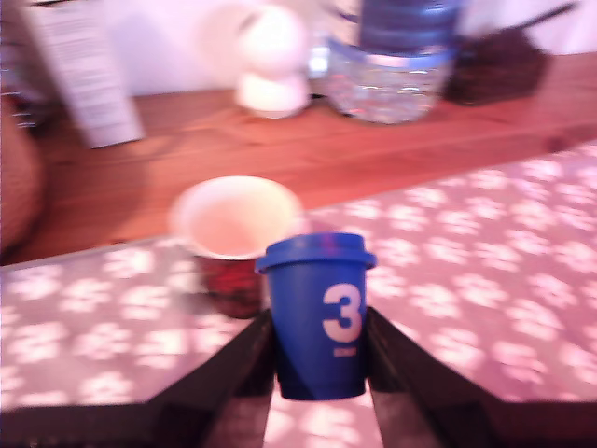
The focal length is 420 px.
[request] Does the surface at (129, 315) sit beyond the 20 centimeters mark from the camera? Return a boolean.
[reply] True
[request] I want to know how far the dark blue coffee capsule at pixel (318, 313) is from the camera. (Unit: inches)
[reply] 4.2 inches.
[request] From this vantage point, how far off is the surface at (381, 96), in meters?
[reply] 0.479 meters.
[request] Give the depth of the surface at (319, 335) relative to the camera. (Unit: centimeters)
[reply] 10.7 centimeters.
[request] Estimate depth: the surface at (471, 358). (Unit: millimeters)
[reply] 290 millimeters.
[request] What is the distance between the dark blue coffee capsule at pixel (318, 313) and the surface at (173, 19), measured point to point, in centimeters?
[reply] 49.1 centimeters.
